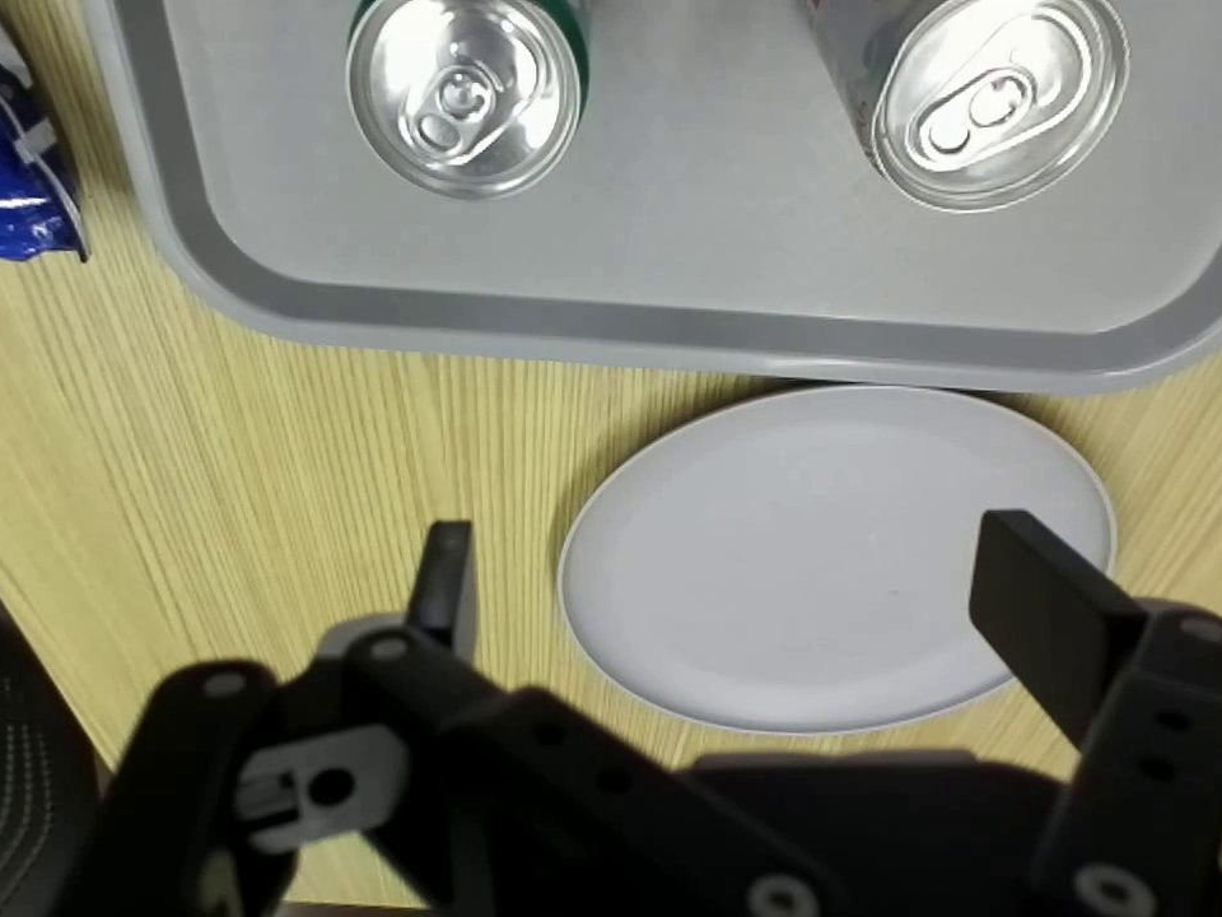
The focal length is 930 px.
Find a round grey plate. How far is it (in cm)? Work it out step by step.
Position in the image: (765, 564)
Opposite edges: (559, 582), (1116, 536)
Apparent span = sqrt((1116 - 559)^2 + (582 - 536)^2) = 559 px
True span ≈ 26.2 cm
Distance from the camera = focal length * true span / apparent span = 930 * 26.2 / 559 = 43.6 cm
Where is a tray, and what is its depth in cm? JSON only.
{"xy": [714, 246], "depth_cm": 35.3}
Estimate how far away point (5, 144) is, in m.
0.302
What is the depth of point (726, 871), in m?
0.071
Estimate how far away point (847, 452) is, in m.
0.418
